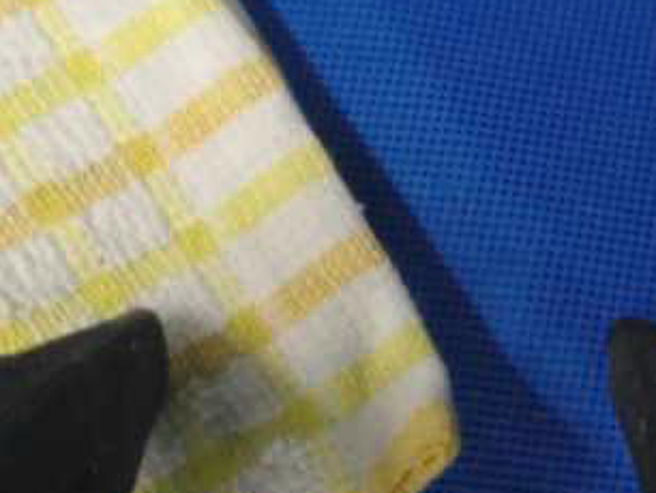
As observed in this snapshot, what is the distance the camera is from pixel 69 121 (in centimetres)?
18.4

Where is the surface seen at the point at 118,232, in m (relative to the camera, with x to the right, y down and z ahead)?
(-0.027, -0.002, 0.179)

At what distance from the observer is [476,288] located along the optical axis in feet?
0.589

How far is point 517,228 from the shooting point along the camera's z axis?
0.182 meters

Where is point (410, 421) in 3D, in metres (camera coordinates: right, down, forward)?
(0.010, 0.021, 0.168)

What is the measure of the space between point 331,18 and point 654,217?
5.1 centimetres

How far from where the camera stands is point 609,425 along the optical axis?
0.173 metres

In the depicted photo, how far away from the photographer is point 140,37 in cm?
18.6

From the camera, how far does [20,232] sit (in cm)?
18.0

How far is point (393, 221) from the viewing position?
0.183 meters

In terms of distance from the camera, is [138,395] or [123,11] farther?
[123,11]

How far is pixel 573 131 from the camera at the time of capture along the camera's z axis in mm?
186

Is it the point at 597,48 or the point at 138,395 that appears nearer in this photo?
the point at 138,395

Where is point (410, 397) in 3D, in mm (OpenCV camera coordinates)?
(10, 18, 169)

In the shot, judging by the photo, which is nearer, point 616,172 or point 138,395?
point 138,395

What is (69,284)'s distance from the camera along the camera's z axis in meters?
0.177

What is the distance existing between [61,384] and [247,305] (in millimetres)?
55

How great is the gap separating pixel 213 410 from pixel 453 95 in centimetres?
5.4

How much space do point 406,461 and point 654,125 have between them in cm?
5.8

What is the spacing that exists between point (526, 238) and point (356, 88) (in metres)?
0.030
